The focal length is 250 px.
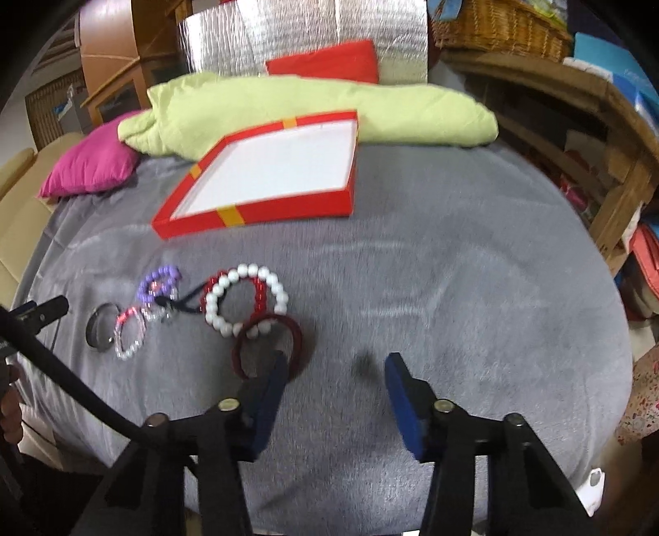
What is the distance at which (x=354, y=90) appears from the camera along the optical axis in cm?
36.3

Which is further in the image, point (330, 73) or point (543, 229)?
point (330, 73)

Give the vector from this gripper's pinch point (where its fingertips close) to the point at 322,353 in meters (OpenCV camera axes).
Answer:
(-0.009, 0.006, 0.038)

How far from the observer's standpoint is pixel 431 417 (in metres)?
0.072

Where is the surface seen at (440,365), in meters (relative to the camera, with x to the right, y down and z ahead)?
(0.071, 0.050, 0.154)

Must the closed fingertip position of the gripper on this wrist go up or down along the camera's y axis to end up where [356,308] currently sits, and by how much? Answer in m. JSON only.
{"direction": "up", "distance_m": 0.024}

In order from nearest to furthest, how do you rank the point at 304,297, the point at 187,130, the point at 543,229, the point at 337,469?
1. the point at 337,469
2. the point at 304,297
3. the point at 543,229
4. the point at 187,130

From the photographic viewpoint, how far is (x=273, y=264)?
0.220m

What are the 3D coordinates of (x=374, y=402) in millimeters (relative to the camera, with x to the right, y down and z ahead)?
(25, 70, 147)

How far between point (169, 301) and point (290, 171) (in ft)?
0.766

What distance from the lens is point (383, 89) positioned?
0.363 metres

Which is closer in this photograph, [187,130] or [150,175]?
[187,130]

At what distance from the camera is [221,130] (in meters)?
0.394

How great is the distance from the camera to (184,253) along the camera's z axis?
247 millimetres

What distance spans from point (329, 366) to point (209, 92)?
568 millimetres

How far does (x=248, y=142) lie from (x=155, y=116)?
0.910 ft

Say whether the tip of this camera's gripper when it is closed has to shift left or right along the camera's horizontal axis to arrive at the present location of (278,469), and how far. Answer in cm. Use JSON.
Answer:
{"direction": "left", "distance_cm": 3.6}

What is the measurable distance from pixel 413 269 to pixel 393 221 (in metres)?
0.068

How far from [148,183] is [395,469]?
2.359ft

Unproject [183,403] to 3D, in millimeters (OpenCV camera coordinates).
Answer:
(-111, 83, 150)

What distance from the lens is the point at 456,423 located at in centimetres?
6.7

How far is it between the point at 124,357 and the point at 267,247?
18.2 cm

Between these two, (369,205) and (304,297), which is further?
(369,205)

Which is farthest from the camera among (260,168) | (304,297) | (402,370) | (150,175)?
(150,175)

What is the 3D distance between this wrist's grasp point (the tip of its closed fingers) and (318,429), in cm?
5.1

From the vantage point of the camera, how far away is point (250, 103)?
1.202 ft

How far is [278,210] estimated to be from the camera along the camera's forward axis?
24.0 cm
